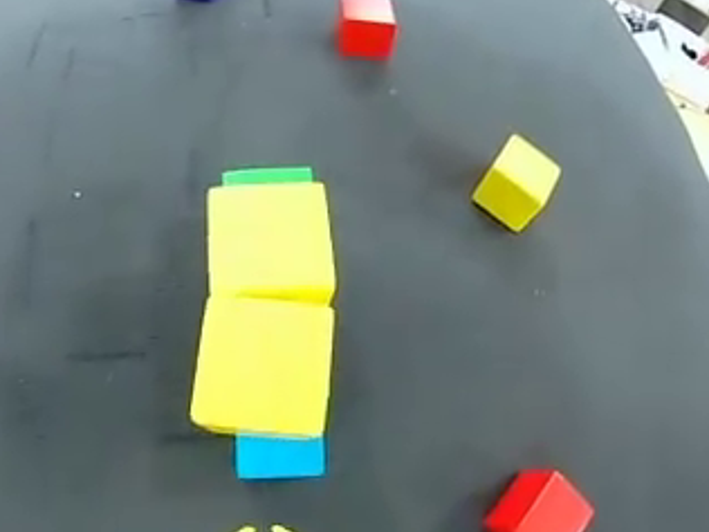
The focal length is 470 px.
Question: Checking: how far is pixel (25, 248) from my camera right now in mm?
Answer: 194 millimetres.

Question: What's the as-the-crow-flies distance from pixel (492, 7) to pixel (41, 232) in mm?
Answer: 354 millimetres.

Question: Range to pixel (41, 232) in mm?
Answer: 198 millimetres.

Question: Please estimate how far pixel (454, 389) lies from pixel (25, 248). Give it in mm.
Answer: 216 millimetres.

